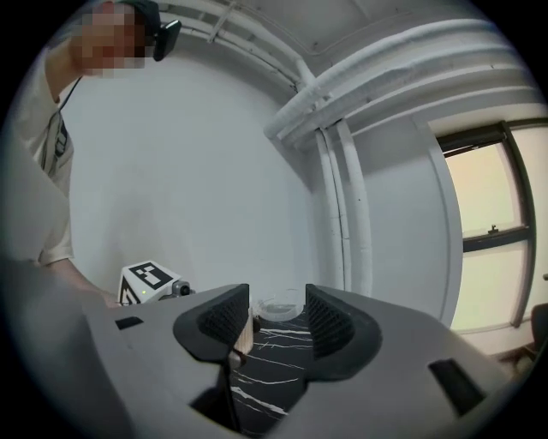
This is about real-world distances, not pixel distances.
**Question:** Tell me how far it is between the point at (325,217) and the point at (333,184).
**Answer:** 15.3 inches

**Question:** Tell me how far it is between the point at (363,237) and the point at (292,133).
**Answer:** 41.2 inches

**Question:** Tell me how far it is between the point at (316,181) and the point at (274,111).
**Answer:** 36.1 inches

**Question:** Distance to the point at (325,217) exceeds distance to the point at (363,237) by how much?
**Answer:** 18.9 inches

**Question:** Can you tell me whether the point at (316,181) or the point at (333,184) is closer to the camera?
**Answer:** The point at (333,184)

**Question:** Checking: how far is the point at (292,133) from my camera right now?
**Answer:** 41.7 inches

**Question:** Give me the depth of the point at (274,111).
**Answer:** 46.8 inches

